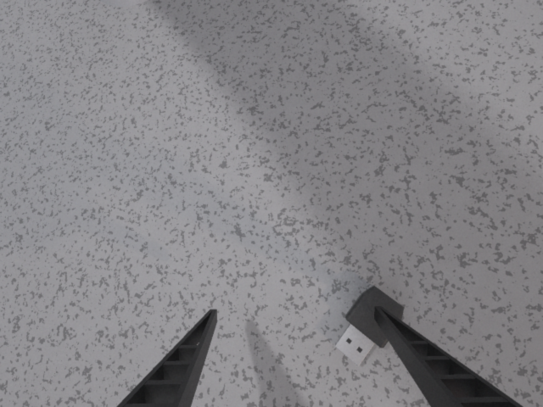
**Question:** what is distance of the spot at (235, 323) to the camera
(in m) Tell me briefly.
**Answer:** Estimated at 0.143 m.

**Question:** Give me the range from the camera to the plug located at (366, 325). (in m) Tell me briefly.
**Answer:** 0.122 m or so.

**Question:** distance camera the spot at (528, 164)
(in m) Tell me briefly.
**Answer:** Looks like 0.134 m.

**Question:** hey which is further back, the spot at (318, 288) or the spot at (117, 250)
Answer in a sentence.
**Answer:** The spot at (117, 250) is further.

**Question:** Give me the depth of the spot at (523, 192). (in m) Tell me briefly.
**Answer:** About 0.131 m from the camera.

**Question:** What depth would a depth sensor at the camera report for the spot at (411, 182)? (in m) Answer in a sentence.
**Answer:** Its depth is about 0.143 m.

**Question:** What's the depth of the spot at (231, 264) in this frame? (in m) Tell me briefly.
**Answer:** Roughly 0.152 m.

